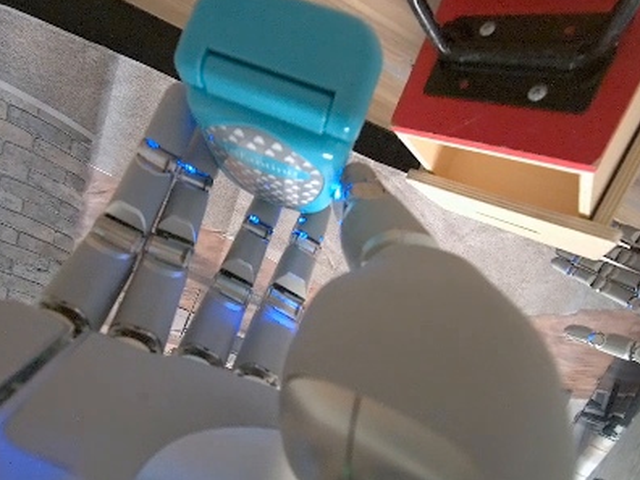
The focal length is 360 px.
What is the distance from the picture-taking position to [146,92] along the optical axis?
0.52 meters

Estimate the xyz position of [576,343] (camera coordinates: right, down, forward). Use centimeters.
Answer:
(61.0, 24.0, 98.8)

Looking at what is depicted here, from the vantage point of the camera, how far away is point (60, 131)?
49.6 cm

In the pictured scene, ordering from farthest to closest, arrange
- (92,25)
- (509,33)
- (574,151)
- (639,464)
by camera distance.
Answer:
(639,464) > (92,25) > (509,33) > (574,151)

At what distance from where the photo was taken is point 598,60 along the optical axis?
8.20 inches

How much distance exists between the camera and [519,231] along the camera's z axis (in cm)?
40.3

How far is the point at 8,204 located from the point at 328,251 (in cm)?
54.2

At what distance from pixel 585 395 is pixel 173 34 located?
125.4 cm

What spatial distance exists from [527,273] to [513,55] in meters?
0.75

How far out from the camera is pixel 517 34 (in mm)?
231

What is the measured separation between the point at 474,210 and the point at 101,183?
0.51 metres

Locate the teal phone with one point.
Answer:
(273,75)

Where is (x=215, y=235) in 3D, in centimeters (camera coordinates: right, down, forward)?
(-18.5, -0.8, 60.2)

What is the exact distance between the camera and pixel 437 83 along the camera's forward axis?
0.25 metres

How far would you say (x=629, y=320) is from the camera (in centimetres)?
101.3

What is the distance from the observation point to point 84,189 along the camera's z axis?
51.6 cm

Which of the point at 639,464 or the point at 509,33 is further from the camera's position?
the point at 639,464

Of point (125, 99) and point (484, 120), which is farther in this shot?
point (125, 99)
